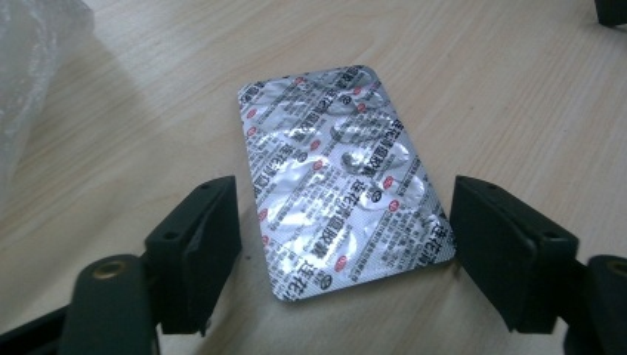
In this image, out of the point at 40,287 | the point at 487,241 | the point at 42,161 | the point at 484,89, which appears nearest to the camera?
the point at 487,241

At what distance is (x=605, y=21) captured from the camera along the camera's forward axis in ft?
0.524

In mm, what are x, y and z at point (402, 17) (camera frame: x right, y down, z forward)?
(47, -84, 167)

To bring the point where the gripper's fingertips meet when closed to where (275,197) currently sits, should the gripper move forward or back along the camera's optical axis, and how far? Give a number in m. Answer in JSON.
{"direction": "back", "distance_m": 0.021}

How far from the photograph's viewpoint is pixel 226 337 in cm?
9.2

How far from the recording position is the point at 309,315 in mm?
95

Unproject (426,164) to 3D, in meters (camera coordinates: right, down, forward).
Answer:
(0.043, -0.005, 0.122)

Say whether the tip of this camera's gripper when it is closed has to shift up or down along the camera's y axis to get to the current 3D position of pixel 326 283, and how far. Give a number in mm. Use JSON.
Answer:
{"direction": "down", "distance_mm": 23}

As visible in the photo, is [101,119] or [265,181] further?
[101,119]

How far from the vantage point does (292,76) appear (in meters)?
0.133

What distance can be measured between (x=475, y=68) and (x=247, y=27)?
0.112 m

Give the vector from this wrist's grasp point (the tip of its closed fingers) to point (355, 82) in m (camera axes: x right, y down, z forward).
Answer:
(0.007, -0.046, 0.017)

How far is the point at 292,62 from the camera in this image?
0.149 metres

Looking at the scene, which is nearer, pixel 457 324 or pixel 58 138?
pixel 457 324

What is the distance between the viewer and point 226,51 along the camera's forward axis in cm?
15.3

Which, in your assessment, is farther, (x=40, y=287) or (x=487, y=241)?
(x=40, y=287)

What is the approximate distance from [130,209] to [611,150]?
18.4 cm

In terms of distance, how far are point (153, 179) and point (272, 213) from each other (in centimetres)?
5.6

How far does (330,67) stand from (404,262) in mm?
94

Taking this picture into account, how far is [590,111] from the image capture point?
0.136 m

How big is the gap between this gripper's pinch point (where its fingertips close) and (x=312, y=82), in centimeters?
5.1

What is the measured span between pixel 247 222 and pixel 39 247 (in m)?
0.070

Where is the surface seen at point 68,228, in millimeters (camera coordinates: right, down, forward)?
(-83, 17, 108)

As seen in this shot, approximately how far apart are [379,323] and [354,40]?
0.418 ft

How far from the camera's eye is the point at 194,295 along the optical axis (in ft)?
0.216

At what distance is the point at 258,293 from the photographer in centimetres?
9.8

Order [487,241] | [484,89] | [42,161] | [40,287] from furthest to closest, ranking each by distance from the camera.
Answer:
[484,89] → [42,161] → [40,287] → [487,241]
